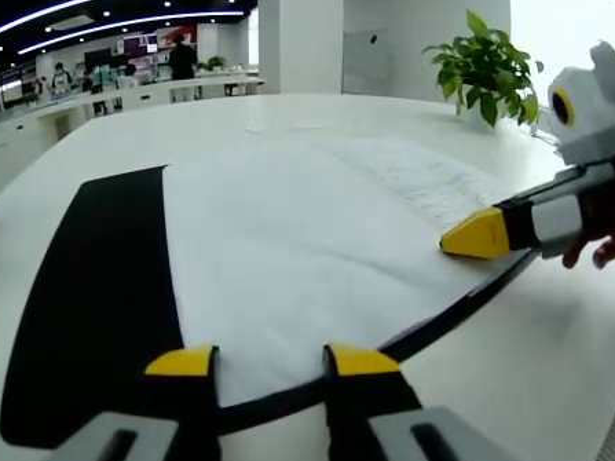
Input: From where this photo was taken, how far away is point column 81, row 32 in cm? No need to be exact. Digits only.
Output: 369
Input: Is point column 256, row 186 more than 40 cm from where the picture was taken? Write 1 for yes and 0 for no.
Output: 0
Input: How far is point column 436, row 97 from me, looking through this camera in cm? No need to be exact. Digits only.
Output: 246
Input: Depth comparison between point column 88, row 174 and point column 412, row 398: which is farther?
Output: point column 88, row 174
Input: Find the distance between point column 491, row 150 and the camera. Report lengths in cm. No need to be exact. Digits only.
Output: 51
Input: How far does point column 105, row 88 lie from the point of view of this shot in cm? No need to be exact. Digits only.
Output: 390
